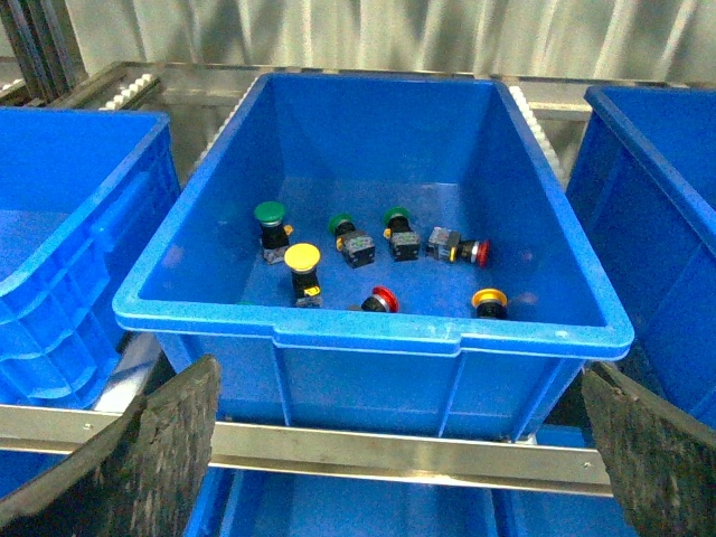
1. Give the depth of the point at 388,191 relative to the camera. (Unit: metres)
Maybe 0.729 metres.
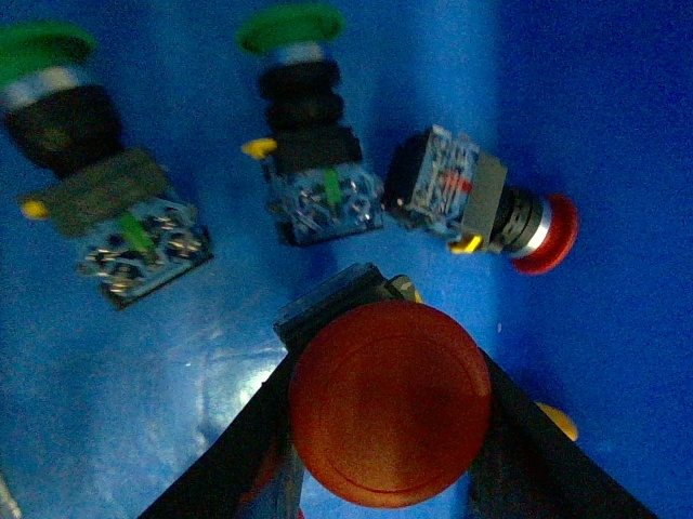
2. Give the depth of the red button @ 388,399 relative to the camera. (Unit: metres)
Maybe 0.077 metres.
